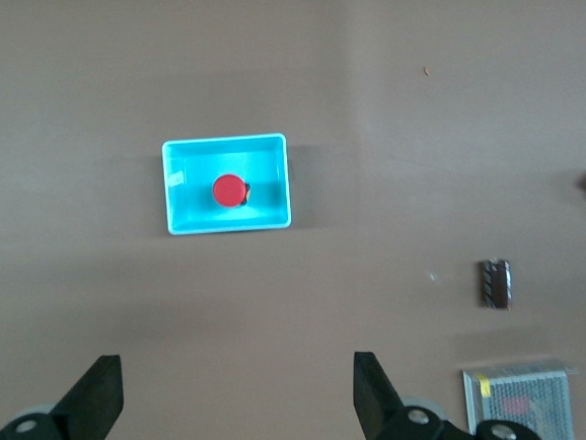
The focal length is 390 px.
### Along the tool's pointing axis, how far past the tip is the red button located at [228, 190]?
about 28.8 centimetres

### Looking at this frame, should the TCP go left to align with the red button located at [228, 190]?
yes

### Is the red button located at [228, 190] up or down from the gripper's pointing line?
up

